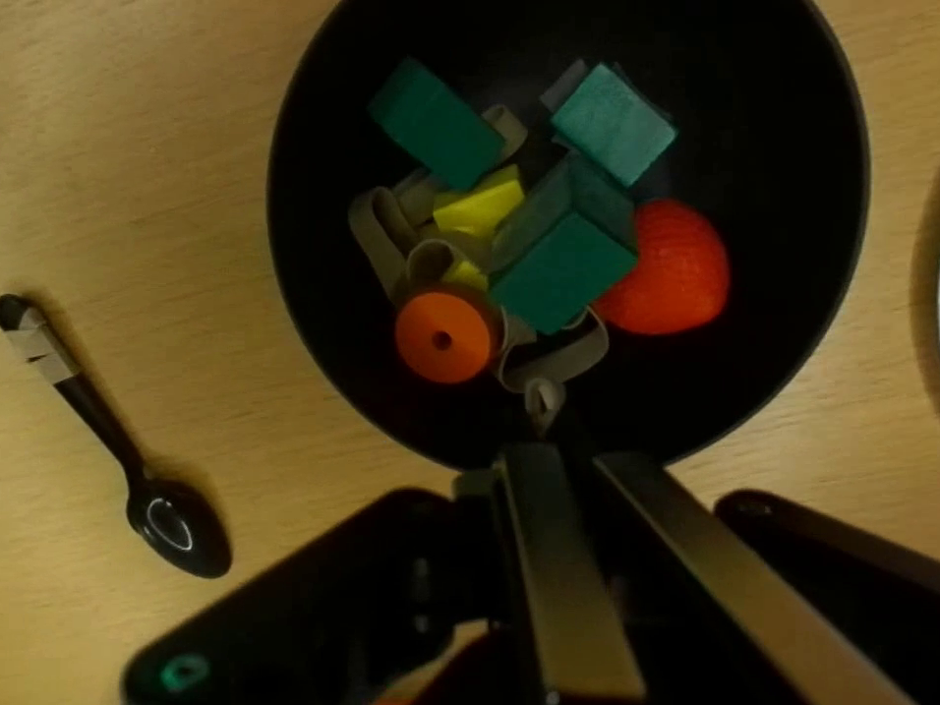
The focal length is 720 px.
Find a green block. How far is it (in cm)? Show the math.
Position in the image: (417, 109)
Endpoints: (386, 83), (487, 171)
Apparent span = √((487 - 386)² + (171 - 83)²) = 134 px
Real span ≈ 4.5 cm
Depth = focal length · real span / apparent span = 720 · 4.5 / 134 = 24.2 cm
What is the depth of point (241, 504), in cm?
32.7
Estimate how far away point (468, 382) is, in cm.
27.0
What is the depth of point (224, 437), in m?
0.320
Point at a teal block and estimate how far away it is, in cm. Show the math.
Position in the image: (614, 126)
Endpoints: (574, 91), (653, 161)
Apparent span = √((653 - 574)² + (161 - 91)²) = 106 px
Real span ≈ 3.4 cm
Depth = focal length · real span / apparent span = 720 · 3.4 / 106 = 23.1 cm
